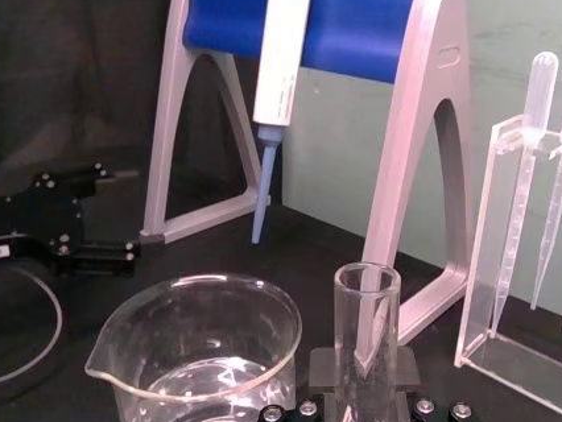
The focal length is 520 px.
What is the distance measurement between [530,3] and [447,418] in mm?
661

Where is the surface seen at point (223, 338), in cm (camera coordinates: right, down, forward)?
(-3.2, 7.2, 30.1)

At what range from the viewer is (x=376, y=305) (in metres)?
0.13

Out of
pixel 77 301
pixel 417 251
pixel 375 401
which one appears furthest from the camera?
pixel 417 251

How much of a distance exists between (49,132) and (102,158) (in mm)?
89

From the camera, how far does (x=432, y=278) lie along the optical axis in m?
0.51

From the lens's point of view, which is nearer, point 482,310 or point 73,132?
point 482,310

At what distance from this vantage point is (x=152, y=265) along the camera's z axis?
1.756 feet

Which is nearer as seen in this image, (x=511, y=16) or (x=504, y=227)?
(x=504, y=227)

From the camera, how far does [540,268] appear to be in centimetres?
33.4

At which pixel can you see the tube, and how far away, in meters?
(364, 323), 0.136 meters

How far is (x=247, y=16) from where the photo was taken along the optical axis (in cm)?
44.2

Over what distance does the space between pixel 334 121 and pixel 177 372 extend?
0.72 m

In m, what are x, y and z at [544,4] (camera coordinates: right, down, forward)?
(0.336, -0.264, 0.629)

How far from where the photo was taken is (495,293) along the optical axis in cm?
36.5

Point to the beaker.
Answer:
(195, 387)

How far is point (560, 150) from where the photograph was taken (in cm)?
29.4

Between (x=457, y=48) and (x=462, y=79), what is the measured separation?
1.02 inches

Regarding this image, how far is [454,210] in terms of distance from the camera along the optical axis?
1.414ft
